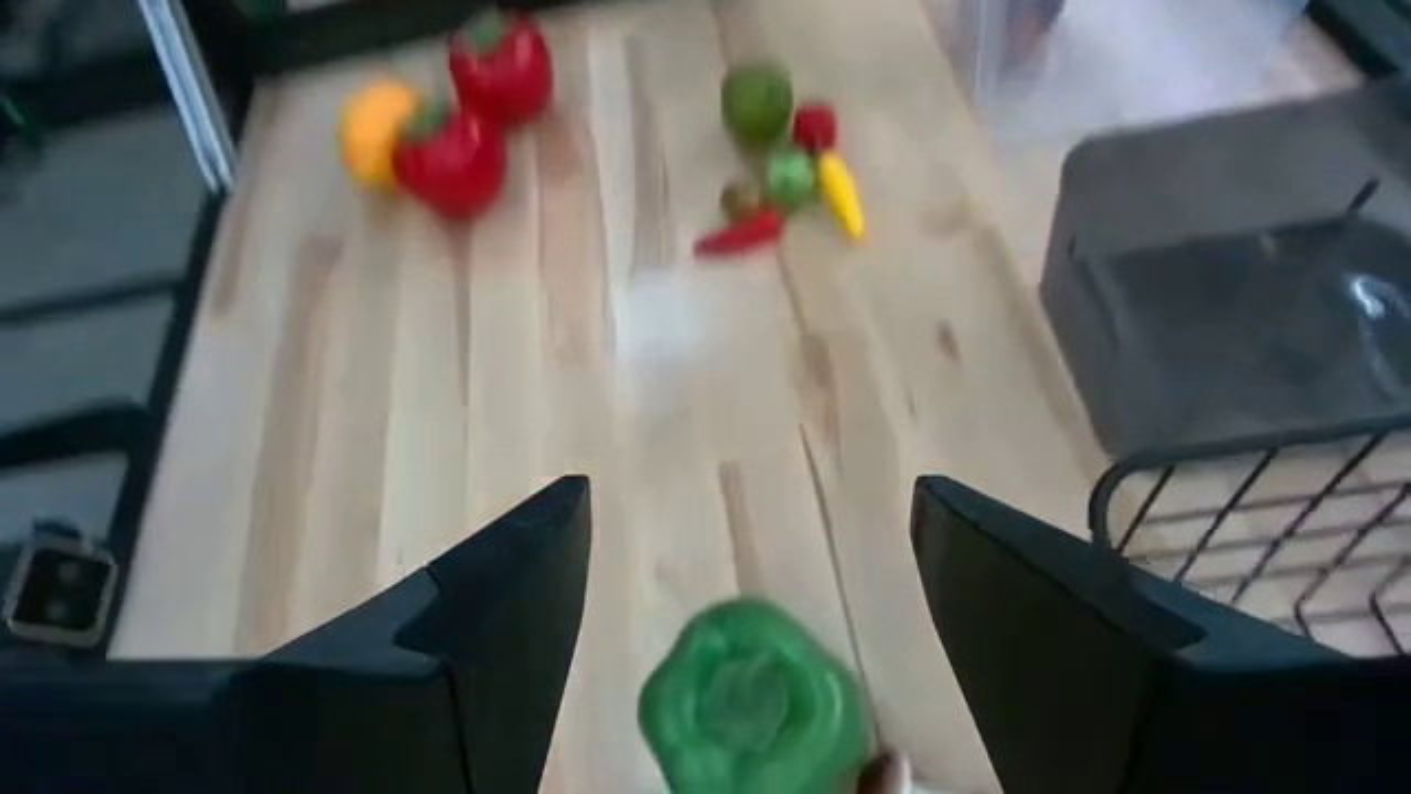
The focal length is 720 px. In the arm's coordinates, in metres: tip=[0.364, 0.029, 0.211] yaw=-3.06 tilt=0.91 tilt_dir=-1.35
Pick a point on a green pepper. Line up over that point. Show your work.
Green pepper: pixel (752, 717)
Where the gripper would land: (816, 675)
Error right in the image ≈ -0.021 m
Error up in the image ≈ -0.012 m
Image right, in the arm's axes = (cos(yaw), sin(yaw)) = (cos(-3.06), sin(-3.06)) = (-0.997, -0.082)
Image up, in the arm's axes = (-sin(yaw), cos(yaw)) = (0.082, -0.997)
Move = error right · image right + error up · image up = -0.021 · (-0.997, -0.082) + (-0.012) · (0.082, -0.997) = (0.020, 0.014) m
New position = tip + move = (0.364, 0.029) + (0.020, 0.014) = (0.384, 0.043) m
Distance to move = √(0.020² + 0.014²) = 0.024 m
Lined up already (within 0.02 m)? 0.024 ≥ 0.02, so no
